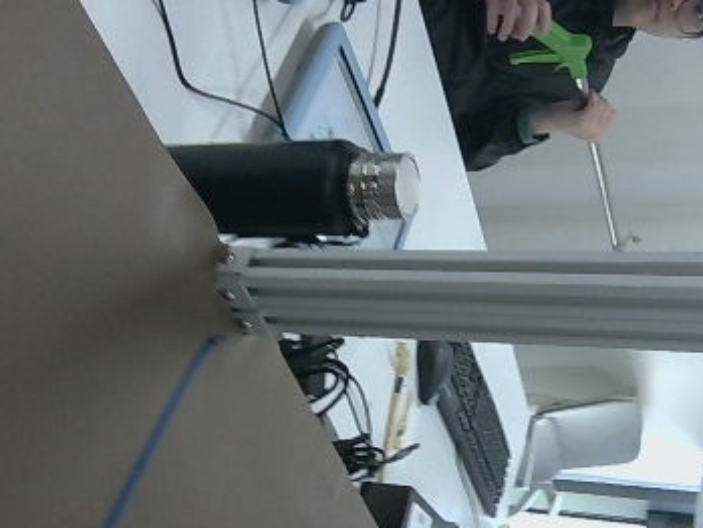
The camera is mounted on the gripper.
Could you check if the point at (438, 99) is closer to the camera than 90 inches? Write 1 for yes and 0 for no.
1

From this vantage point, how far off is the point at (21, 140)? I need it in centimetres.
48.6 centimetres.

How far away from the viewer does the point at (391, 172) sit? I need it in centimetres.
64.2 centimetres.

